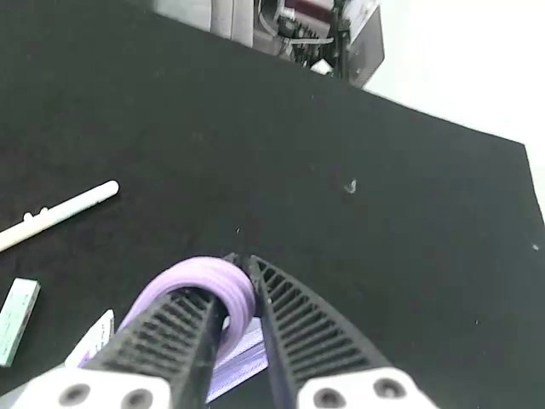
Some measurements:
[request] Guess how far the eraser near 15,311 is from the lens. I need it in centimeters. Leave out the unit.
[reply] 29
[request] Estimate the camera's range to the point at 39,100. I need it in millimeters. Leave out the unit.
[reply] 388
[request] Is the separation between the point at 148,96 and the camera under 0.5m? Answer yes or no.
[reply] yes
